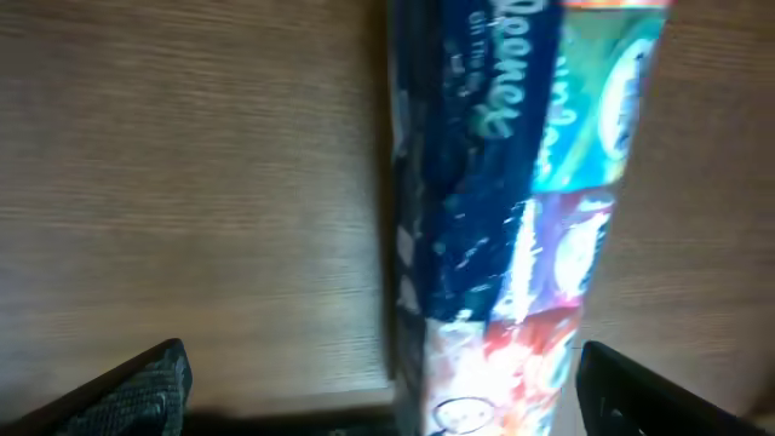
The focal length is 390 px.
What's the approach distance from the fingertips to the long blue packet at pixel column 509, row 207 (centimetres)? Just the number. 4.4
need to line up on the long blue packet at pixel column 509, row 207, how much each way
Report lengths in centimetres. Just the number. Count right and down as positive. 4.0, -2.2
